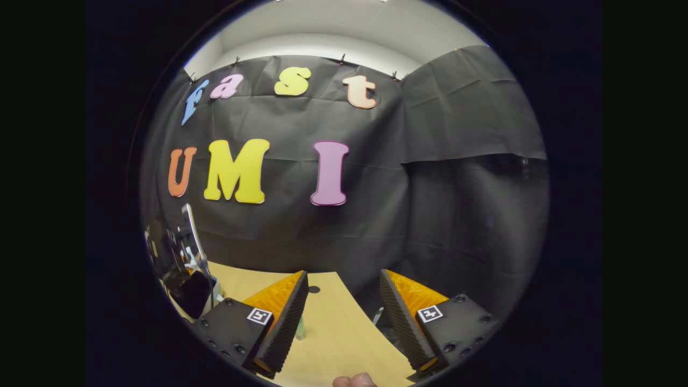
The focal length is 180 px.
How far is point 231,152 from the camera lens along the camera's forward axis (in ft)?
2.21

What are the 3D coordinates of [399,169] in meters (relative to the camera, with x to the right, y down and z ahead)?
(0.346, -0.272, 0.965)

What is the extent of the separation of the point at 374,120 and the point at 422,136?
0.29 metres

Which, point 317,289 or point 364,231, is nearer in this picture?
point 317,289

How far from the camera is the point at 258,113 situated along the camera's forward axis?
2.228ft

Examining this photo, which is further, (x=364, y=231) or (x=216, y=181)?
(x=364, y=231)

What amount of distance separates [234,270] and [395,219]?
36.24 inches

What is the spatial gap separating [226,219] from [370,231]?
2.393 feet

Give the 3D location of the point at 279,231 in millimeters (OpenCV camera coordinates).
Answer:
(-276, 113, 770)

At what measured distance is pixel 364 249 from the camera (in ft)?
2.99

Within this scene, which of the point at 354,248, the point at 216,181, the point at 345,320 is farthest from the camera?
the point at 354,248

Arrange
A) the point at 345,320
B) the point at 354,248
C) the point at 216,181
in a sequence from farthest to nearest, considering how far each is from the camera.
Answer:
the point at 354,248, the point at 216,181, the point at 345,320

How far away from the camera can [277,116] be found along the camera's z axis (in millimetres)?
713

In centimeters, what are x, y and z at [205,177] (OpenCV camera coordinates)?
(-64.8, -17.6, 64.8)

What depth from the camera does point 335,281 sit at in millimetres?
776

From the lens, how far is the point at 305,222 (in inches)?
31.54

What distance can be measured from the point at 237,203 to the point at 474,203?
108.6 cm

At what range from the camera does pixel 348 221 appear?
2.862ft

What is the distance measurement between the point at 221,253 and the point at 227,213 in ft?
0.79

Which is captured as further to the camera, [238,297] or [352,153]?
[352,153]

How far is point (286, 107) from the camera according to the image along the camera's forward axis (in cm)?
71.6

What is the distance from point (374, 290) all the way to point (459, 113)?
124.3 cm

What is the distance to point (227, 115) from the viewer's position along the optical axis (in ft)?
2.05
